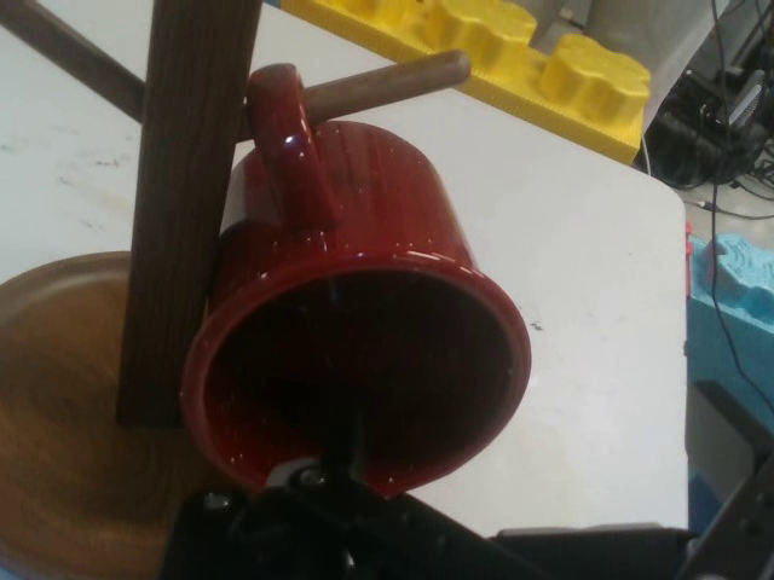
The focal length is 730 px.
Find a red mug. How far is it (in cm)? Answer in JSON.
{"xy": [353, 302], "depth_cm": 27.1}
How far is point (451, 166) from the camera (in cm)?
48.9
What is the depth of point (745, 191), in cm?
206.2
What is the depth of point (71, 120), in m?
0.40
